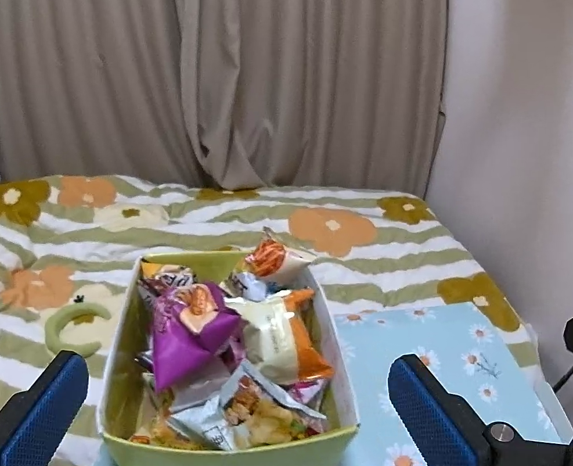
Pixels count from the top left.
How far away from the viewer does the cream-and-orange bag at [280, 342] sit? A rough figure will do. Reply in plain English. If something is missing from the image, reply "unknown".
Roughly 379mm from the viewpoint.
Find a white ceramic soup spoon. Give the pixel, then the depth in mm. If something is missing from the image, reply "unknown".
unknown
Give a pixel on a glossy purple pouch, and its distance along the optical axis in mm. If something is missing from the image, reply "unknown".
[190, 340], 346mm
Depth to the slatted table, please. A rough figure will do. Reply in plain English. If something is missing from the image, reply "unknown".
unknown
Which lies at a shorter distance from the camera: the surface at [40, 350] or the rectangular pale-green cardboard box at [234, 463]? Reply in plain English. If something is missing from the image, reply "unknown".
The rectangular pale-green cardboard box at [234, 463], it seems.
